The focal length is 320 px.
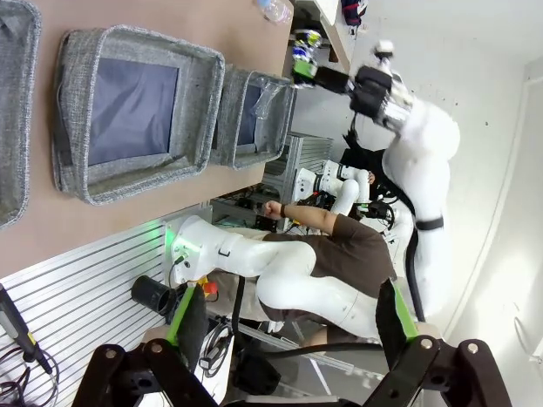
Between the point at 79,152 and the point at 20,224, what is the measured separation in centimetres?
13.7

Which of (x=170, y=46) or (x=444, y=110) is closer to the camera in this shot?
(x=170, y=46)

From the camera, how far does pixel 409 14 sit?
2651mm

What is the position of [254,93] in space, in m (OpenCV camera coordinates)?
(-0.045, -0.283, 0.782)

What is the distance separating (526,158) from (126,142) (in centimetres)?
327.3

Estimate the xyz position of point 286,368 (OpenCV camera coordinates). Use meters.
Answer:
(0.166, 1.869, 3.256)

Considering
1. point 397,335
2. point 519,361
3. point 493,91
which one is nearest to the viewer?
point 397,335

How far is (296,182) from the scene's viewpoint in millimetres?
1950

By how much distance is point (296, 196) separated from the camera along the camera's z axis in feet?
6.514

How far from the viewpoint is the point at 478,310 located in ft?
8.645

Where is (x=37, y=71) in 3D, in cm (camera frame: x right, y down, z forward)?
(-28.2, -16.1, 28.1)

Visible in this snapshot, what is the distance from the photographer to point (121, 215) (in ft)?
1.643

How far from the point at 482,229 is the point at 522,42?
2.070 meters

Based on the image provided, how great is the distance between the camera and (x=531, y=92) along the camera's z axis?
2243 millimetres

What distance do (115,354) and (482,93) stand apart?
11.508 feet

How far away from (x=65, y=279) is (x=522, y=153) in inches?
137.88

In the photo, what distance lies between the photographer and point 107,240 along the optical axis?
25.96 inches

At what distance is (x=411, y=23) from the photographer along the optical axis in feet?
8.884

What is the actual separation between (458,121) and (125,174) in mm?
3225

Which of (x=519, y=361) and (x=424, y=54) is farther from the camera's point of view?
(x=424, y=54)

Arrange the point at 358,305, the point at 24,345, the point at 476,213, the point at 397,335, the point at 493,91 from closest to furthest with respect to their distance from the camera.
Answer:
1. the point at 397,335
2. the point at 24,345
3. the point at 358,305
4. the point at 493,91
5. the point at 476,213

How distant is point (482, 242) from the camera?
2869 mm

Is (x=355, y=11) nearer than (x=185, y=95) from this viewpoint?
No
